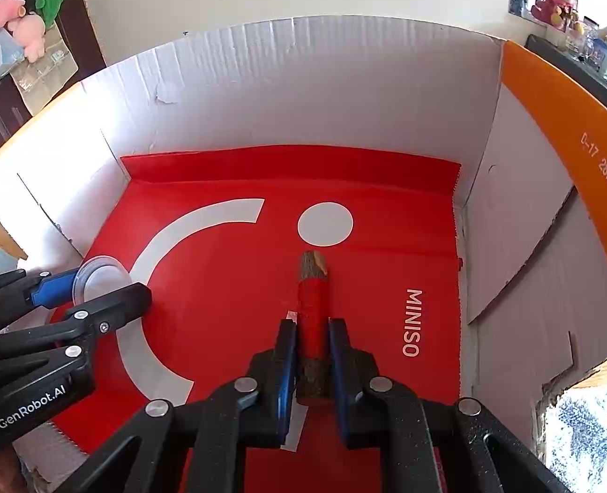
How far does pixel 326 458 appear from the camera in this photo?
92mm

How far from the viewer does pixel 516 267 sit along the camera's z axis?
0.290 feet

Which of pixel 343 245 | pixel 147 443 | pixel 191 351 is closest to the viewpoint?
pixel 147 443

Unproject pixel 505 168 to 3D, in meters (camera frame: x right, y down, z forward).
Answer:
(0.091, -0.036, 0.105)

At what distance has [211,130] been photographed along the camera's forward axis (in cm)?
17.5

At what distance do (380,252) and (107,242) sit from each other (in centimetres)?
19.4

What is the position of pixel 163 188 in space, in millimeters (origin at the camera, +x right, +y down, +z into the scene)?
(-112, -47, 209)

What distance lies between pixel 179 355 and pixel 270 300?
55 mm

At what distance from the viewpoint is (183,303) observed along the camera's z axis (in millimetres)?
147

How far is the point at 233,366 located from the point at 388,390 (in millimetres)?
77

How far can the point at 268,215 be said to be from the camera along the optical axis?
7.00 inches

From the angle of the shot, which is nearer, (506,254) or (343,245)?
(506,254)

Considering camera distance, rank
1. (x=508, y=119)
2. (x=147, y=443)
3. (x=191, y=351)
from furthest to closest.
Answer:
1. (x=191, y=351)
2. (x=508, y=119)
3. (x=147, y=443)

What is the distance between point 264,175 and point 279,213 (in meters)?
0.034

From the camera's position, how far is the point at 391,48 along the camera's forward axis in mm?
110

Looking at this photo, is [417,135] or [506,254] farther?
[417,135]

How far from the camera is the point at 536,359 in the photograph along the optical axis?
0.210ft

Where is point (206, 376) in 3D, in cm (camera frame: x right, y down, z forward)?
(-4.6, 6.1, 12.1)

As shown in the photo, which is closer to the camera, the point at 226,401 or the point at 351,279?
the point at 226,401

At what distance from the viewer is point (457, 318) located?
0.121 metres

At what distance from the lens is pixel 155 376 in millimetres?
121

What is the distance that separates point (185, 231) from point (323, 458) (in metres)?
0.154

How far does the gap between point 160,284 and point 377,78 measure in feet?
0.544
